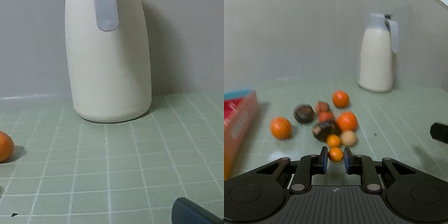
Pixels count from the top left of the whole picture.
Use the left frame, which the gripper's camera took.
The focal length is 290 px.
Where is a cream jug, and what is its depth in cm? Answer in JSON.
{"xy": [110, 38], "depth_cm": 37.5}
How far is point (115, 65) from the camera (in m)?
0.390
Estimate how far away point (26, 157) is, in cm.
36.5
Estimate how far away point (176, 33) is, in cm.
48.9
